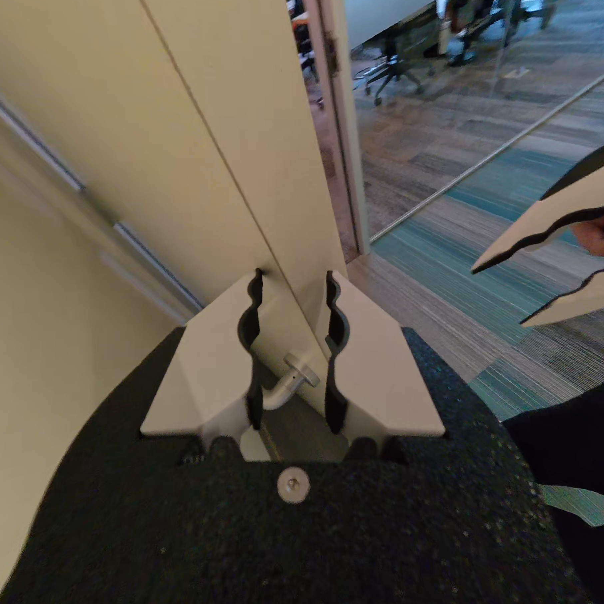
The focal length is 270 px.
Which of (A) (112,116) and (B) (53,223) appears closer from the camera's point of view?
(A) (112,116)

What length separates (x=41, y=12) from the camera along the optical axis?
0.371 ft

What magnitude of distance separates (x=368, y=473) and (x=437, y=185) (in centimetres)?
216.9

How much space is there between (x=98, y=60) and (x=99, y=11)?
0.030 m

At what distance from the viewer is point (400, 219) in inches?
68.13

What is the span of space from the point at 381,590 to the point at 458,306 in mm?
1462

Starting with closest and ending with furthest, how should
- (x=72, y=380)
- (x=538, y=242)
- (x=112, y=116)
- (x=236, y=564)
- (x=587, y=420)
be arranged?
(x=236, y=564)
(x=112, y=116)
(x=538, y=242)
(x=72, y=380)
(x=587, y=420)

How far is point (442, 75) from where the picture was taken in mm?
2774

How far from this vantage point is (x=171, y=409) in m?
0.067

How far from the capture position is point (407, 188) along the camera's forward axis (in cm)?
191.7

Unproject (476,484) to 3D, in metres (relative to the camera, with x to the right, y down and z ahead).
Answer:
(0.035, 0.037, 0.055)

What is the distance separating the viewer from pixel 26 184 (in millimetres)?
483

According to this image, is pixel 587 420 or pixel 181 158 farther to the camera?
pixel 587 420

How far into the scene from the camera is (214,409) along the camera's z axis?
0.067m

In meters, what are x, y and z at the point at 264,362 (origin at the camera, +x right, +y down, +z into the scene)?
(-0.051, 0.083, 0.362)

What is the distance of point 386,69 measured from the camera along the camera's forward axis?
285.6cm

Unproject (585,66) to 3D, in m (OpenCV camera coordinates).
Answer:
(2.219, -1.843, 2.158)

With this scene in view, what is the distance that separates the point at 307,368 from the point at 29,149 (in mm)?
702

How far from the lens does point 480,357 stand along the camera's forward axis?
1.145 meters

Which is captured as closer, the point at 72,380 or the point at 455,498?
the point at 455,498

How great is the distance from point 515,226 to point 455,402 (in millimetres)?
206

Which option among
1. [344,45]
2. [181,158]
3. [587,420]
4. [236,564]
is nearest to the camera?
[236,564]

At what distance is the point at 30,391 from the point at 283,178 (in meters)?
0.345
